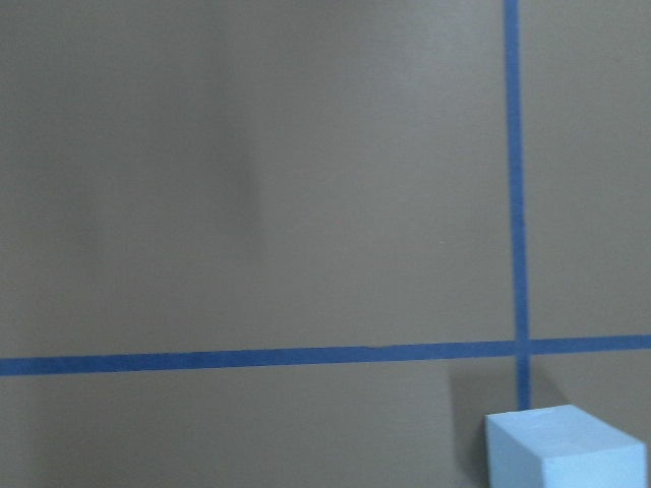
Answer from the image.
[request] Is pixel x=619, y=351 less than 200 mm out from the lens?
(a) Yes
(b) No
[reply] (b) No
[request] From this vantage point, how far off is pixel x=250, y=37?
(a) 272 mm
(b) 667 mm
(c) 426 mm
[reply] (a) 272 mm
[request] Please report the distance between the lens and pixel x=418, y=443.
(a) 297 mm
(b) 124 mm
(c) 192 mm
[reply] (a) 297 mm
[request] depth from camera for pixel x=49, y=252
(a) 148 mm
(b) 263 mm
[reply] (b) 263 mm
